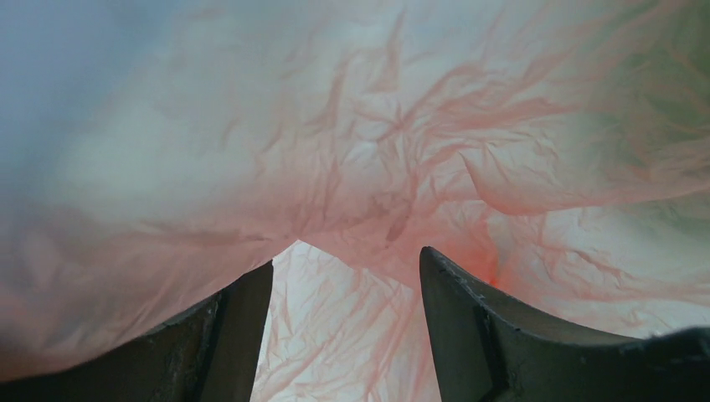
please estimate depth for the surface at (243,338) -> 10.7 cm
Please compute the straight-line distance between the surface at (243,338) and the surface at (447,276). -> 6.4 cm
What's the 3D distance the surface at (158,372) to the surface at (473,295)? -> 7.2 cm
What's the range from the camera to the surface at (447,276)? -> 10.9 cm
I want to know how far the surface at (496,302) is from the camera. -> 9.0 cm
How far into the scene is the surface at (460,291), counting from the camera? -> 9.6 cm
